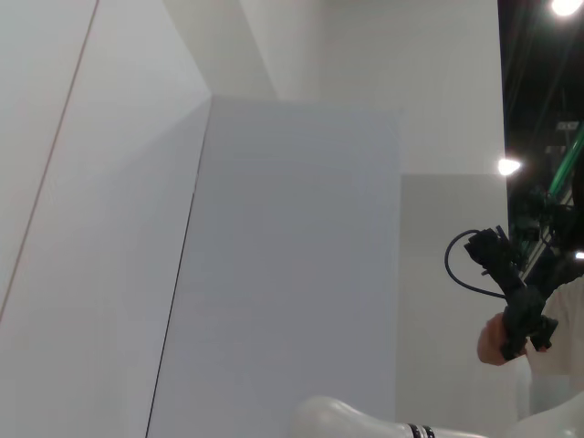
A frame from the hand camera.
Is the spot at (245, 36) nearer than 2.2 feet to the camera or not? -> no
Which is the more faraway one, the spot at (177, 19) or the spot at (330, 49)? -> the spot at (330, 49)
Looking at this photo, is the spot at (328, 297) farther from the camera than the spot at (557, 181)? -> no
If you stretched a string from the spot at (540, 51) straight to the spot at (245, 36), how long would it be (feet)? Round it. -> approximately 10 feet
